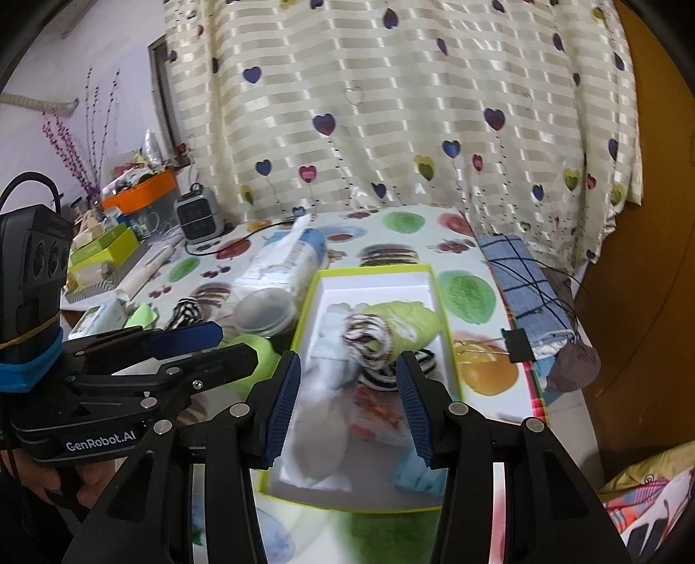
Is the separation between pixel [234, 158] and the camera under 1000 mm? Yes
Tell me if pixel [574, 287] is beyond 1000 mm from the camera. No
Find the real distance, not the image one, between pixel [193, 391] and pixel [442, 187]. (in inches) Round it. 28 in
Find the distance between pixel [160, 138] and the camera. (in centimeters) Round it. 65 cm
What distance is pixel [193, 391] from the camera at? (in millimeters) 105 mm
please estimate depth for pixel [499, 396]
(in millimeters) 208 mm
